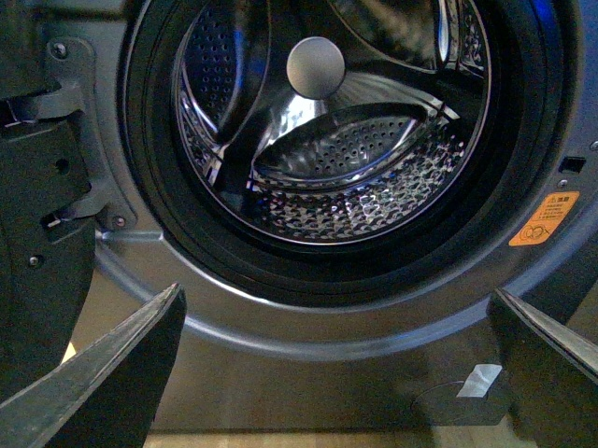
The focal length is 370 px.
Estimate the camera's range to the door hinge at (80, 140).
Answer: Around 305mm.
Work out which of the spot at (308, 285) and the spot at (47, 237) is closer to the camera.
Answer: The spot at (47, 237), by the look of it.
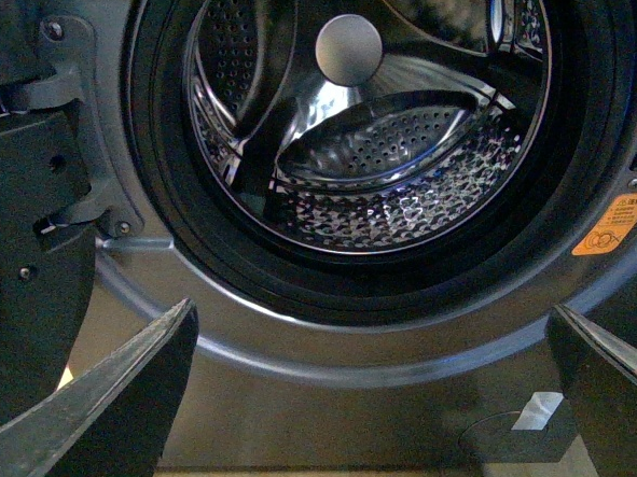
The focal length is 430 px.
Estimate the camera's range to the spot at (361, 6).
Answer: Around 670mm.
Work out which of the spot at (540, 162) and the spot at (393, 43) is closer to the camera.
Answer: The spot at (540, 162), by the look of it.
